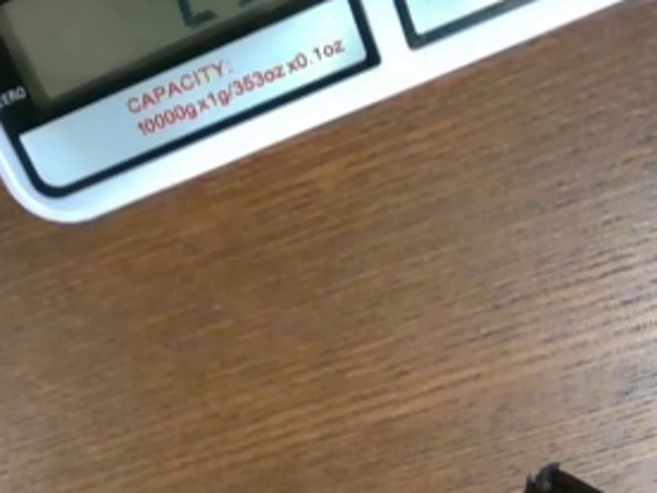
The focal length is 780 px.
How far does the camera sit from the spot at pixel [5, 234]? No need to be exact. 16 centimetres
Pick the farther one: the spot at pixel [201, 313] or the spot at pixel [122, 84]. the spot at pixel [201, 313]
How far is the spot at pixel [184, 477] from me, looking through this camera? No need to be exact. 18 centimetres
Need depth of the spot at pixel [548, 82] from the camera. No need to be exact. 16 centimetres
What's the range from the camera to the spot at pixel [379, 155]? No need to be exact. 16 centimetres
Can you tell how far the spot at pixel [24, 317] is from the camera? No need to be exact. 16 centimetres
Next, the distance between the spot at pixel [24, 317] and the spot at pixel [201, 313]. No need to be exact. 4 centimetres
